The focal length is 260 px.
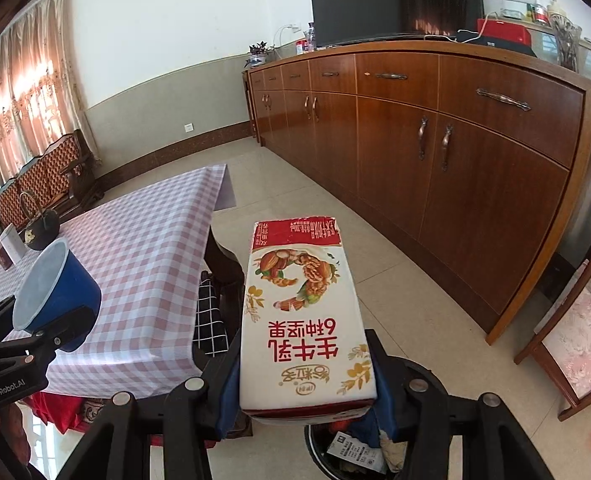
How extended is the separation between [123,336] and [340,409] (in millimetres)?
269

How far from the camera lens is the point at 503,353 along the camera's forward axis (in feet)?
1.771

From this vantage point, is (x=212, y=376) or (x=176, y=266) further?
(x=176, y=266)

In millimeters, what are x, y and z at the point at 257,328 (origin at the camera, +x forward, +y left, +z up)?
(99, 15, -36)

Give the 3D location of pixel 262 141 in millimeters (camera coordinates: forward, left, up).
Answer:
(2272, 308, 921)

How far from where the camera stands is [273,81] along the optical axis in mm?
1505

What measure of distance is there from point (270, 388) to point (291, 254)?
66mm

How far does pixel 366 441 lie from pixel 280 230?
1.518 feet

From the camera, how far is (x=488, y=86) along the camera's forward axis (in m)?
0.381

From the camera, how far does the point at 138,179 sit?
7.556 ft

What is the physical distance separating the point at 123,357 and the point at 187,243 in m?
0.207

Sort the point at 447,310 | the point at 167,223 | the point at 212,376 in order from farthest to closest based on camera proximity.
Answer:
the point at 447,310
the point at 167,223
the point at 212,376

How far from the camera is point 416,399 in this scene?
6.1cm

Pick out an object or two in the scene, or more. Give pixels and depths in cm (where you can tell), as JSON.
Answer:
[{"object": "black trash bin", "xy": [353, 461], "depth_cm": 34.0}, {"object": "long wooden sideboard", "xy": [449, 147], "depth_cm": 57.1}, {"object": "black teapot", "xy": [40, 227]}]

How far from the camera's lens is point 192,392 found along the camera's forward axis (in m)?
0.066

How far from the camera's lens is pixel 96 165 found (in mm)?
2138

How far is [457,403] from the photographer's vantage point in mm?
58

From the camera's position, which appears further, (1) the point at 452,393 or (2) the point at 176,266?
(1) the point at 452,393
